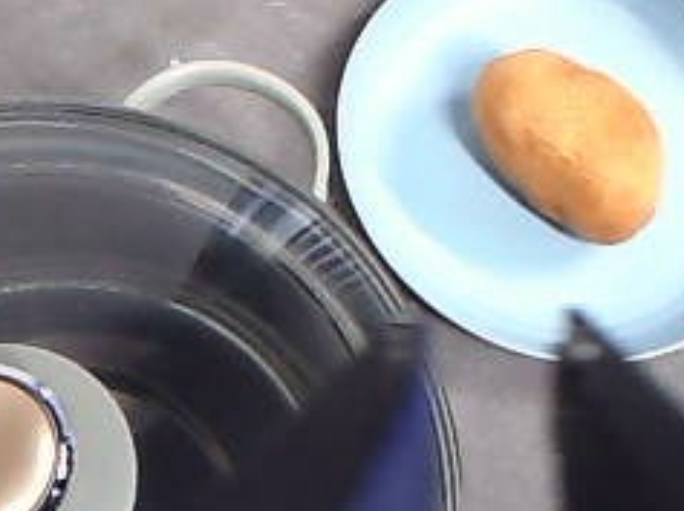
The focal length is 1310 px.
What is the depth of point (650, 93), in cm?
59.0
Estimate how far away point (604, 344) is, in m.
0.529
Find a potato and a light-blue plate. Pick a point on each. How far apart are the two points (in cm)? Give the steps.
Potato: at (570, 137), depth ≈ 52.3 cm
Light-blue plate: at (454, 232), depth ≈ 54.1 cm
Gap in the image plane ≈ 6.2 cm
Depth gap = 54.1 - 52.3 = 1.8 cm
Straight-line distance = sqrt(gap in the image plane^2 + depth gap^2) = sqrt(6.2^2 + 1.8^2) = 6.5 cm
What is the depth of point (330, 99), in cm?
56.5
